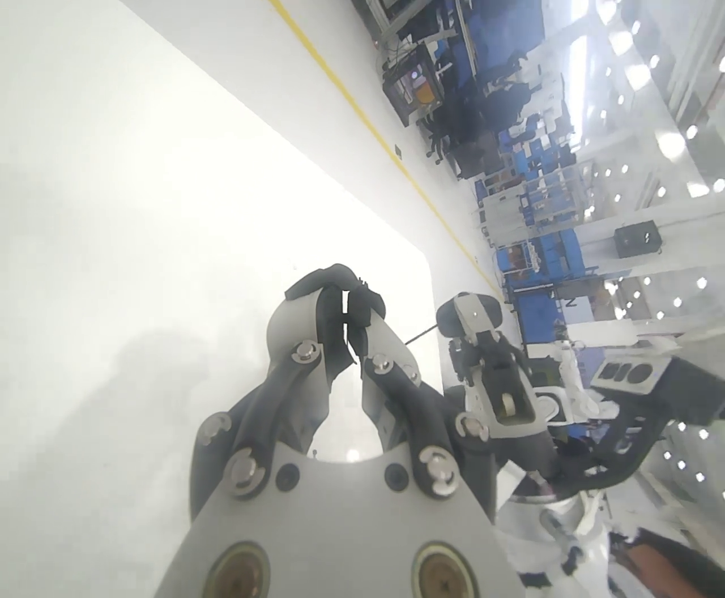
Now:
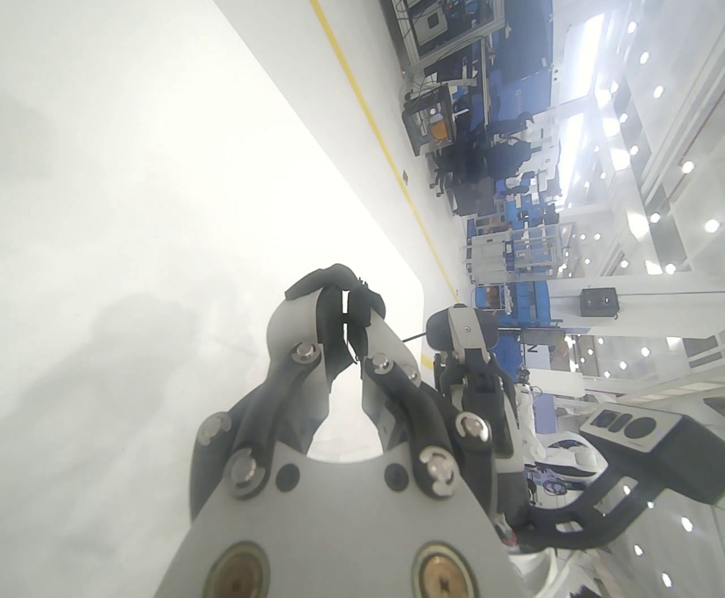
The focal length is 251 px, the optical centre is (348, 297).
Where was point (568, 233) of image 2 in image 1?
[590, 171]
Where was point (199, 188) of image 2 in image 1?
[142, 197]
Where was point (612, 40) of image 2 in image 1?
out of view
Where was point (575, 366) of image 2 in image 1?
[622, 312]
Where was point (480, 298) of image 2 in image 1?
[503, 261]
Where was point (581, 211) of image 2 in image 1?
[601, 144]
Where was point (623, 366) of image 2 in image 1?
[677, 303]
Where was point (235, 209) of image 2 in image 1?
[188, 213]
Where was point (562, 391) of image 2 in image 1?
[611, 341]
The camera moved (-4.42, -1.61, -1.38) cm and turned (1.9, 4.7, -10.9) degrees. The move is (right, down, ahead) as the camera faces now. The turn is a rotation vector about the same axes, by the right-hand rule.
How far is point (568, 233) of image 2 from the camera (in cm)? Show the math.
Match in image 1: (590, 171)
Lens distortion: small
With the camera's turn undone = (590, 171) rotated by (-1.9, -4.7, 10.9) degrees = (567, 232)
Shift in x = 567 − 568 = -1 px, too small to triangulate
Depth ≈ 558.0 cm
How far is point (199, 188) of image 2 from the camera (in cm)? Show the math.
Match in image 1: (142, 197)
Lens distortion: small
With the camera's turn undone = (142, 197) rotated by (-1.9, -4.7, 10.9) degrees = (133, 159)
Shift in x = 133 − 199 = -66 px
Pixels from centre = 133 − 348 = -215 px
Depth = (focal length × move right − pixels from centre × move ahead) ÷ shift = (251 × (-4.42) − (-215) × (-1.38)) ÷ (-66) = (-1109.42 − 296.7) ÷ (-66) = -1406.12 ÷ (-66) = 21.3 cm
